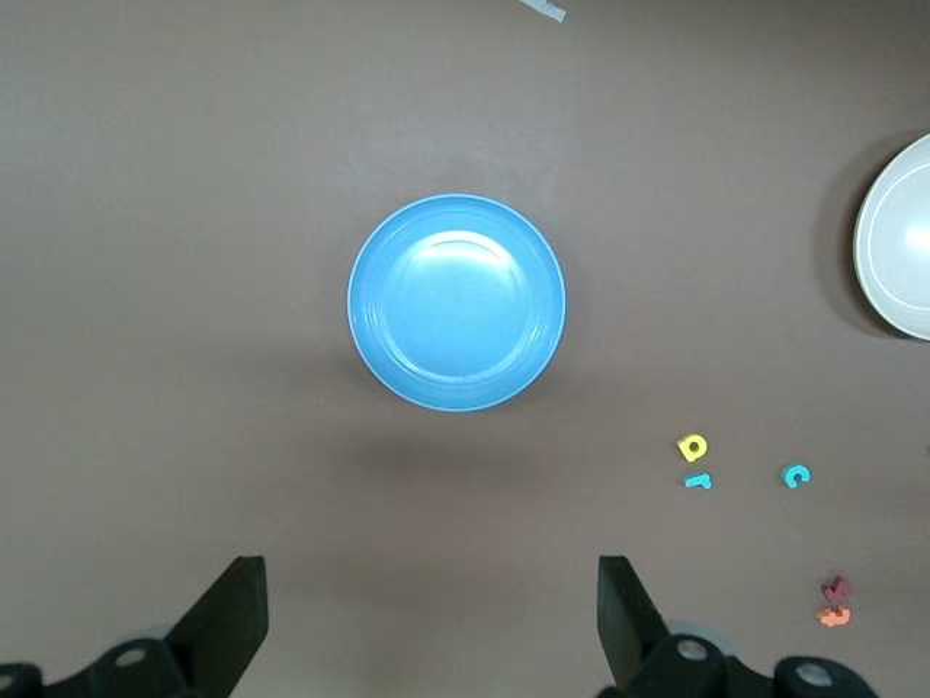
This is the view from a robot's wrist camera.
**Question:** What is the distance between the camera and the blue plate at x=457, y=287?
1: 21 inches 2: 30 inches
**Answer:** 1

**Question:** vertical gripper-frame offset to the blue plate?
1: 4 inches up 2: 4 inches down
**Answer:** 1

